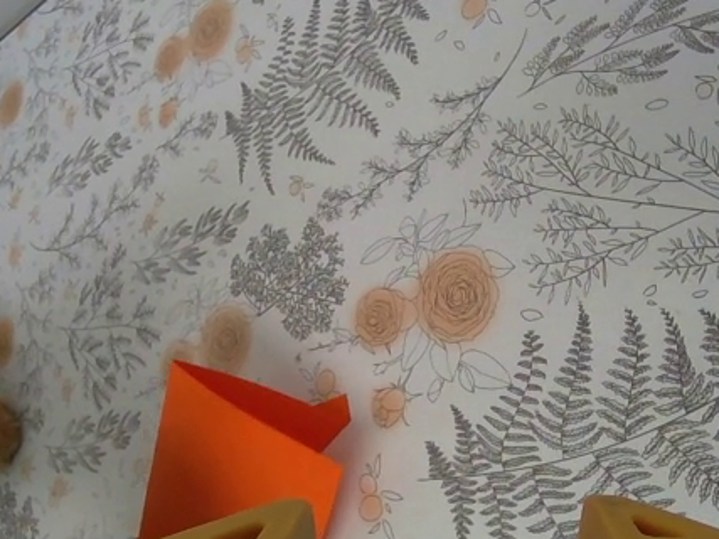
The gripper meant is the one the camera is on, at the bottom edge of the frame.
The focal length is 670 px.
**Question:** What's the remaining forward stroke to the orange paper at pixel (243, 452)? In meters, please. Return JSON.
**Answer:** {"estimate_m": 0.155}

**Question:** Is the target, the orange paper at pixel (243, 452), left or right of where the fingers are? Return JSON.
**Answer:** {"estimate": "left"}

